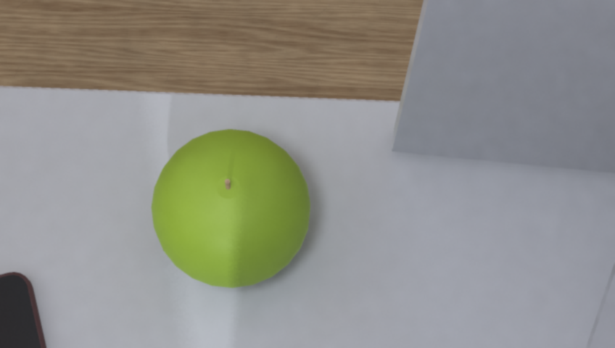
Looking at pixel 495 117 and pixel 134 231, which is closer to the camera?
pixel 495 117

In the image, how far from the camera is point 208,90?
141.9 centimetres

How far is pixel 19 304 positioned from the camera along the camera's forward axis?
0.704m

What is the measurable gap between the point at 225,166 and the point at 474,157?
0.156 m

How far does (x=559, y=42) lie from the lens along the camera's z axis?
57.5 centimetres

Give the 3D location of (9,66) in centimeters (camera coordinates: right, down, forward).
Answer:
(-32.4, -11.7, 142.5)

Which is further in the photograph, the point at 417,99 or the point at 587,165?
the point at 587,165

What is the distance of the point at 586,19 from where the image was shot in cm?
55.1

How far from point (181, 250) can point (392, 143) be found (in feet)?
0.479

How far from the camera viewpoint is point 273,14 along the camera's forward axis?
4.750ft

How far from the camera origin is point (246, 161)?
0.660 m

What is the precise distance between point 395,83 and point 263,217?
789 mm

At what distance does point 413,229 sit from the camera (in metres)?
0.728

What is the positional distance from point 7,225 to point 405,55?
0.777m

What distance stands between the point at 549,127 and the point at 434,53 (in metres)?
0.108

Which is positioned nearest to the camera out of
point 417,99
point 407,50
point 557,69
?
point 557,69

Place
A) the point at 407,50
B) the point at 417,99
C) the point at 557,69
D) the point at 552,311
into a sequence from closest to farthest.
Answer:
the point at 557,69, the point at 417,99, the point at 552,311, the point at 407,50

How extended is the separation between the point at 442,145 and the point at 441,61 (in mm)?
118

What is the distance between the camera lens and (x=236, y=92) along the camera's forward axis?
1.419 metres

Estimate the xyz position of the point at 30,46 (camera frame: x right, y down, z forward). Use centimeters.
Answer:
(-30.4, -14.0, 143.2)

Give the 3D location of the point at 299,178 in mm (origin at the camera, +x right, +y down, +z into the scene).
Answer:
(-4, 2, 677)

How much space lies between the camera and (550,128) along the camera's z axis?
26.74 inches

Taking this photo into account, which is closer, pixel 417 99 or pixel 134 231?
pixel 417 99
